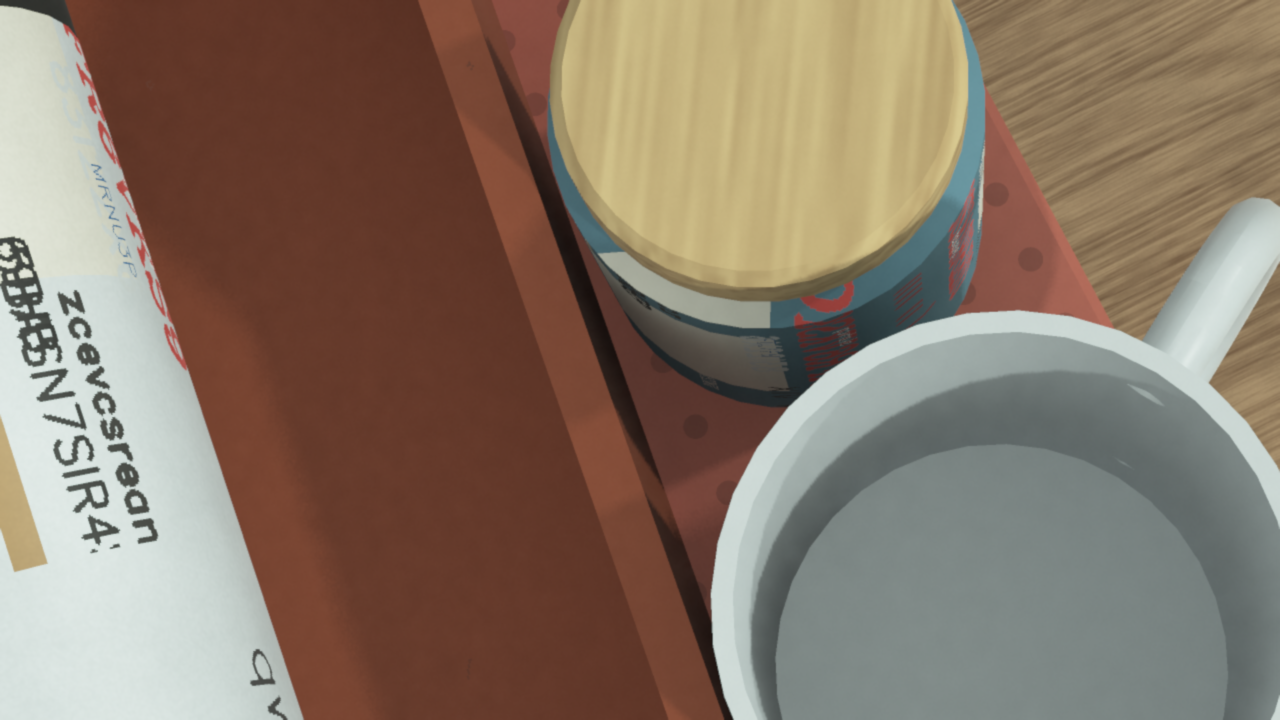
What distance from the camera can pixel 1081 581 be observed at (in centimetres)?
53.8

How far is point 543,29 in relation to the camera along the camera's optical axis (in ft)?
1.866

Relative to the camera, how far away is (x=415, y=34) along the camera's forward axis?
0.568 metres

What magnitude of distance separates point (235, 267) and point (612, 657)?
0.097 meters

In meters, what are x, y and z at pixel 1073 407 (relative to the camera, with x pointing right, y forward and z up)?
(0.067, 0.493, -0.007)

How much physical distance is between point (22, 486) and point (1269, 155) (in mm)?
818

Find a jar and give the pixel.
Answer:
(771, 175)

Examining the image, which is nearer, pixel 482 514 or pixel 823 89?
pixel 823 89

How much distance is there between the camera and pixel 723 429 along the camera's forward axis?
0.553 meters

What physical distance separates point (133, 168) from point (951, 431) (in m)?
0.156

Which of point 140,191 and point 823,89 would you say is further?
point 140,191

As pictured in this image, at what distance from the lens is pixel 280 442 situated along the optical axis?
557 millimetres

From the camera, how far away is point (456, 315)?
21.97 inches

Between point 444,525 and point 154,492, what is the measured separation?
0.116m

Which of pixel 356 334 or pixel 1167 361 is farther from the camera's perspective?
pixel 356 334

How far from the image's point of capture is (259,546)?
554 millimetres

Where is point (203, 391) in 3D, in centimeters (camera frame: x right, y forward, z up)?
(-7.7, 56.0, -0.6)

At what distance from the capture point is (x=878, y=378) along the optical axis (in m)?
0.452
